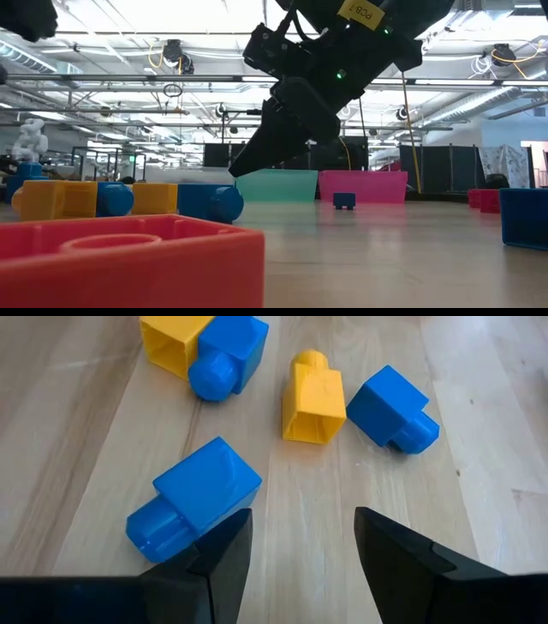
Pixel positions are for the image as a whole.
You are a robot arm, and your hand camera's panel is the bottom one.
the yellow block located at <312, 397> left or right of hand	right
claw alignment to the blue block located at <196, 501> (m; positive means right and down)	[-0.045, -0.002]
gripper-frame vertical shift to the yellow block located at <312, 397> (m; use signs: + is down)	-0.039
